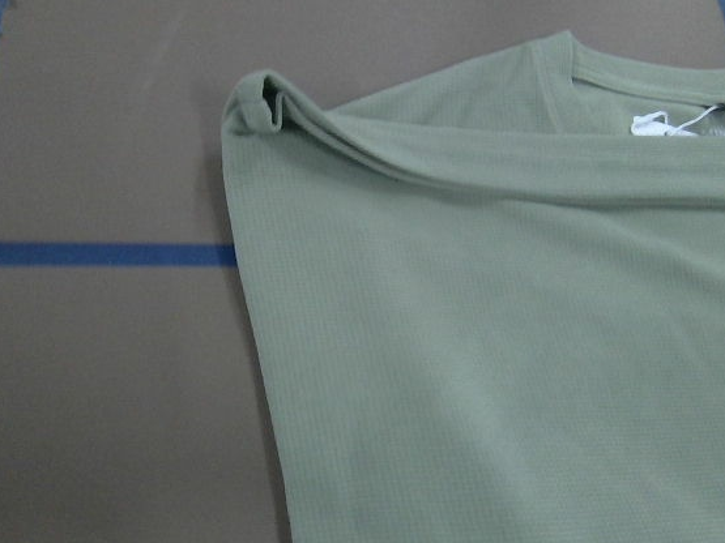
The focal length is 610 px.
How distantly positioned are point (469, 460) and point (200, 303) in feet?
0.401

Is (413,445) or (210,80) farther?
(210,80)

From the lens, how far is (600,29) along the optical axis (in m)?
0.339

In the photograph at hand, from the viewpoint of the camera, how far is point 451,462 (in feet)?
0.775

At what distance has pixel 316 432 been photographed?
226mm

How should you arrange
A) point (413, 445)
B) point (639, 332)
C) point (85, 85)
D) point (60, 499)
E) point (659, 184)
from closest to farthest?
point (60, 499)
point (413, 445)
point (85, 85)
point (639, 332)
point (659, 184)

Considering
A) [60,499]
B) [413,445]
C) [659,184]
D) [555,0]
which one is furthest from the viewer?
[555,0]

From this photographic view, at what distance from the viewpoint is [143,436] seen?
0.703 ft

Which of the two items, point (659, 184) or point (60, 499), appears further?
point (659, 184)

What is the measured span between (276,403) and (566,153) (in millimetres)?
183

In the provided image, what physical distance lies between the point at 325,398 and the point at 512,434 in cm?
7.8

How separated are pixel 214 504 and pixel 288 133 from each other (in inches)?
6.15

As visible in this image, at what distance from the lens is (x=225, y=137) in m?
0.263

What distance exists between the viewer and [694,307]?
0.288 meters

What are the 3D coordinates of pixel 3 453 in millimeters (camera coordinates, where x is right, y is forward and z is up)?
(-122, 202, -62)

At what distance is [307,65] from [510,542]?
22.3cm

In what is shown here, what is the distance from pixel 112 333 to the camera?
0.224 m

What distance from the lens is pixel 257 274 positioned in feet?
0.795

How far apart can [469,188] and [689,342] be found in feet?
0.405

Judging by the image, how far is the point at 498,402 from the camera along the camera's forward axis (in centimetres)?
24.9

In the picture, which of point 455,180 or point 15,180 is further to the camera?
point 455,180

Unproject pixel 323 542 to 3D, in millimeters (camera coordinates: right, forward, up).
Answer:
(-14, 215, -97)

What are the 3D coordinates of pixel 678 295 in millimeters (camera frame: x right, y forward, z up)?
(148, 287, -11)
